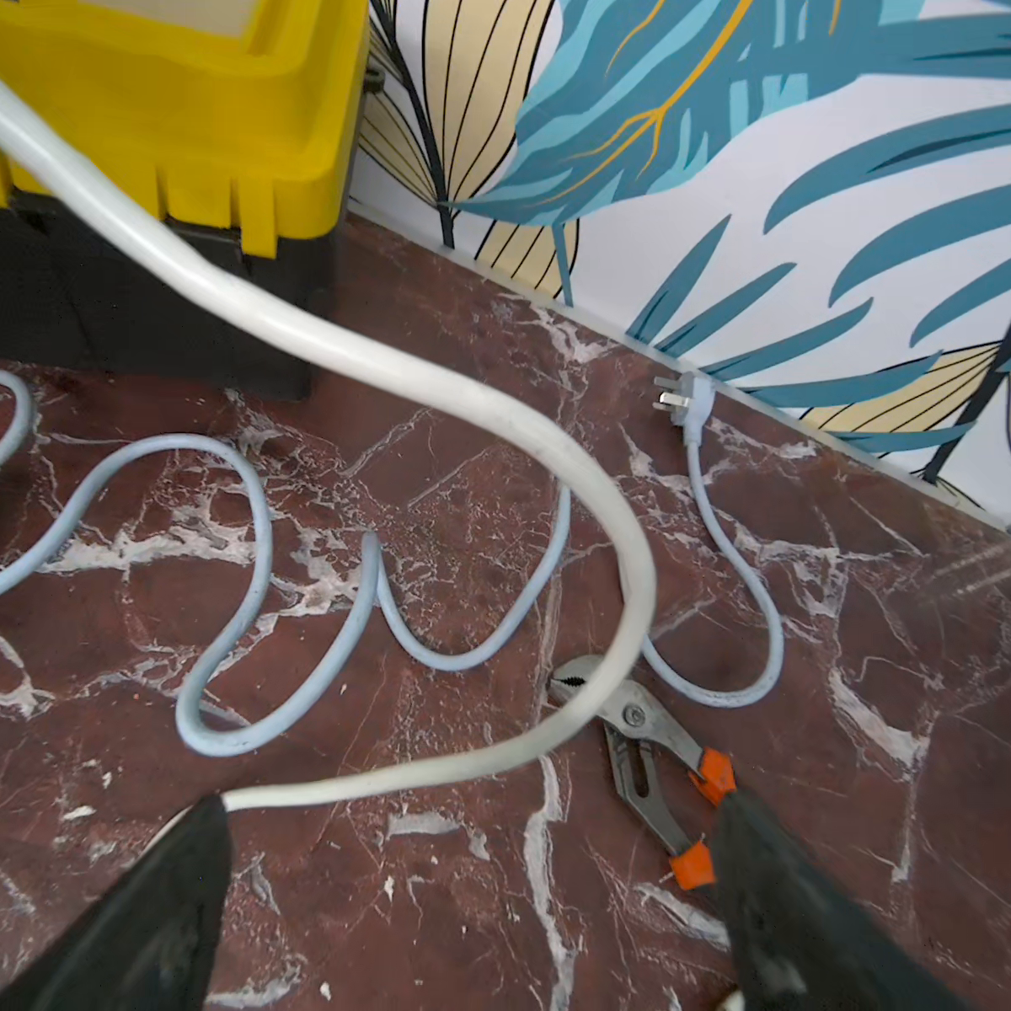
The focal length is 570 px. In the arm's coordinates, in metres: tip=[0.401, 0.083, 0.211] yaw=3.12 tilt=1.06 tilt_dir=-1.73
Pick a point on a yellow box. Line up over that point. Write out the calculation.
Yellow box: at (156, 104)
Where the gripper would land: (367, 864)
Offset right in the picture ≈ -0.114 m
Offset up in the picture ≈ 0.212 m
Picture right, in the arm's axes = (cos(yaw), sin(yaw)) = (cos(3.12), sin(3.12)) = (-1.000, 0.022)
Picture up, in the arm's axes = (-sin(yaw), cos(yaw)) = (-0.022, -1.000)
Move = offset right × picture right + offset up × picture up = -0.114 × (-1.000, 0.022) + 0.212 × (-0.022, -1.000) = (0.109, -0.215) m
Goal = tip + move = (0.401, 0.083) + (0.109, -0.215) = (0.510, -0.132) m
Length of the move = √(0.109² + (-0.215)²) = 0.241 m
Lined up already (within 0.02 m)? 0.241 ≥ 0.02, so no
